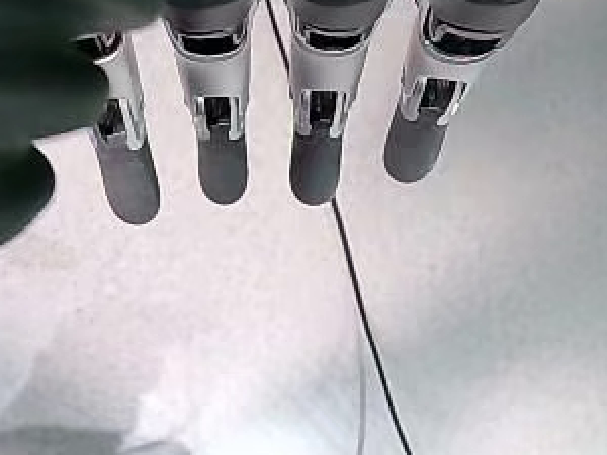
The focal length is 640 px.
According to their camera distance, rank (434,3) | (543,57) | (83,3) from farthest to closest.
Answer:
1. (543,57)
2. (434,3)
3. (83,3)

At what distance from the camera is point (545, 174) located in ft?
1.923

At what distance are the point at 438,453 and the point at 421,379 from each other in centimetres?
6.0

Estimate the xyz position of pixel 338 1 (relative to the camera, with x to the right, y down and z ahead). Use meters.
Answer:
(0.004, -0.029, 0.091)

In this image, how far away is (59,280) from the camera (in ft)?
1.557

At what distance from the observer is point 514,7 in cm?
10.5

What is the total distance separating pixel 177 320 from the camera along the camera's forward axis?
19.09 inches

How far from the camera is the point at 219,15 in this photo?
0.116 meters

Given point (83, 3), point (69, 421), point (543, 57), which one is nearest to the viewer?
point (83, 3)

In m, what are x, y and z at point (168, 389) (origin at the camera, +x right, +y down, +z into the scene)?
(-0.103, 0.122, 0.470)

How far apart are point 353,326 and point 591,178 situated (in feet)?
0.837

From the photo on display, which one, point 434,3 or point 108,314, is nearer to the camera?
point 434,3

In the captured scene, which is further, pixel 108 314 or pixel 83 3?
pixel 108 314

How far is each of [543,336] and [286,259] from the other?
22.4cm

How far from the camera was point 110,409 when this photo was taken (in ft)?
1.500

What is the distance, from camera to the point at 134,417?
45.9cm

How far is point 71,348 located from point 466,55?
40.9 centimetres

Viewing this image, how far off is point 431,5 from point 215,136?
7.2cm

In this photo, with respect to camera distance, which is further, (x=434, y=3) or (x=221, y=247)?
(x=221, y=247)

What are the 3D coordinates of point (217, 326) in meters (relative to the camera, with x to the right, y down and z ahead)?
(-0.067, 0.077, 0.490)

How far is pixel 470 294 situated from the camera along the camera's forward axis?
1.769 feet

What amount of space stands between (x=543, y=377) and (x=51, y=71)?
542mm

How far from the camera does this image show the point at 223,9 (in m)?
0.109
